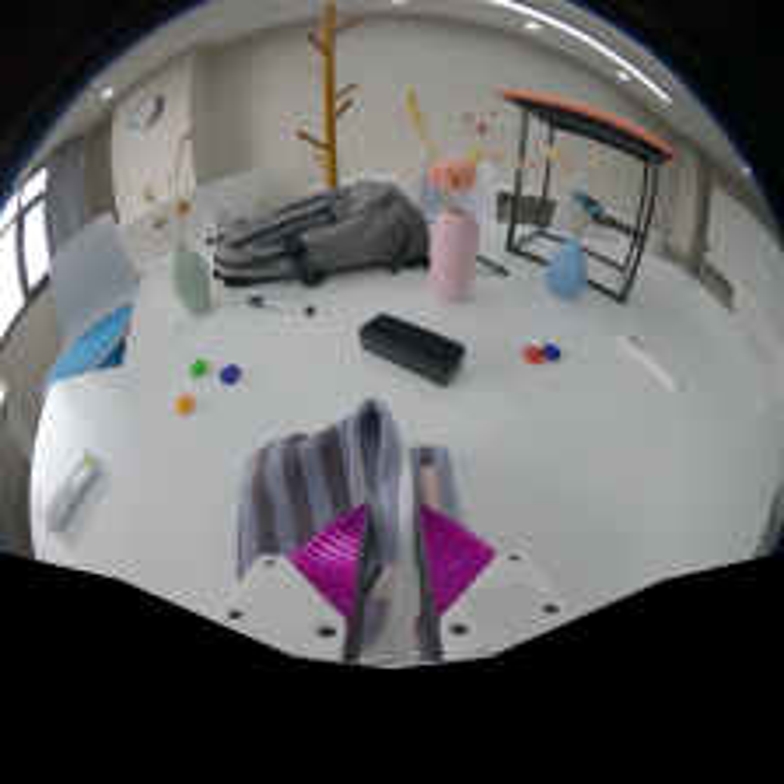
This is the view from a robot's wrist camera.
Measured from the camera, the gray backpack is 49.2 centimetres away.
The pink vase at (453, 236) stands 14.6 centimetres high.
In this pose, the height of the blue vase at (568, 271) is 11.1 centimetres.
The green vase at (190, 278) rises 13.5 centimetres from the table.
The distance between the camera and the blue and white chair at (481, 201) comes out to 133.5 centimetres.
